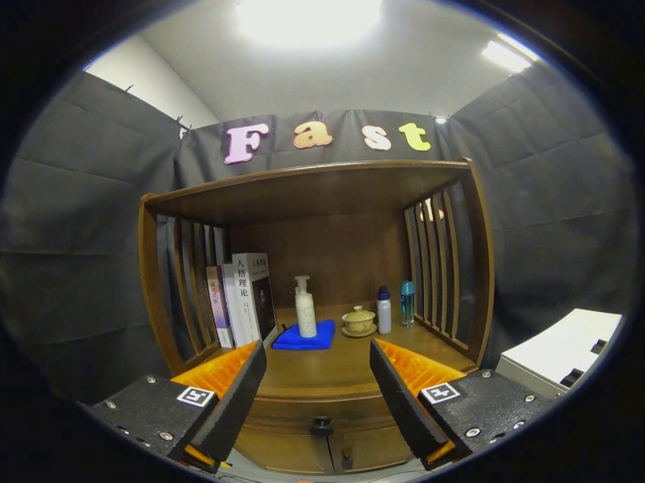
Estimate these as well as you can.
The blue cloth at 299,343 sits 0.454 m from the camera.
Looking through the camera, the drawer at 318,410 is about 0.242 m away.
Relative to the camera, the lidded cup at 359,320 sits at a depth of 0.484 m.
The blue cloth at 299,343 and the spot at 392,124 are 1.421 m apart.
